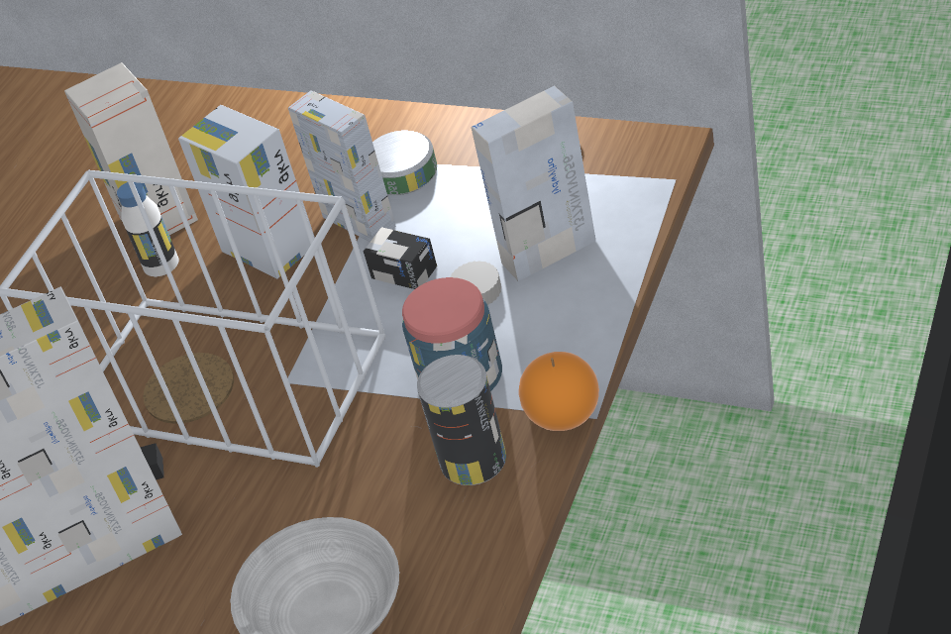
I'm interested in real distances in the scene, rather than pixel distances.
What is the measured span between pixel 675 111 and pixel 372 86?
1.390 feet

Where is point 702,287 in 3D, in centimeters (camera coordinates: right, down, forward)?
(31.6, -4.1, 227.7)

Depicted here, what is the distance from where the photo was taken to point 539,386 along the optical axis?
1573 millimetres

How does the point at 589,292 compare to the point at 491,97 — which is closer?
the point at 589,292

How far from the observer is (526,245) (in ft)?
5.75

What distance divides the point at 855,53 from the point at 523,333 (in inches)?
58.72

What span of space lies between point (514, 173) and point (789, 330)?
959mm

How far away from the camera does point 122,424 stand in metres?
1.49

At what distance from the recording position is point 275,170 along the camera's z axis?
5.860 ft

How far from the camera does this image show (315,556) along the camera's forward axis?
154.0 centimetres

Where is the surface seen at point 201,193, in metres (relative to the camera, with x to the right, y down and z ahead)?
(-0.307, -0.138, 1.839)

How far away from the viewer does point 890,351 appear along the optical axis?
245.5cm

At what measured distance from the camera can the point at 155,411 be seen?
1.73 metres

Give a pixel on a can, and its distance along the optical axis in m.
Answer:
(405,160), 1.907 m

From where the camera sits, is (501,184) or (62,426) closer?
(62,426)

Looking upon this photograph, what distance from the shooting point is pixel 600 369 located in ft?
5.46

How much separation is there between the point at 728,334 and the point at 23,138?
1002mm

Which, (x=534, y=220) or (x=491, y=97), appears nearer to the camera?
(x=534, y=220)
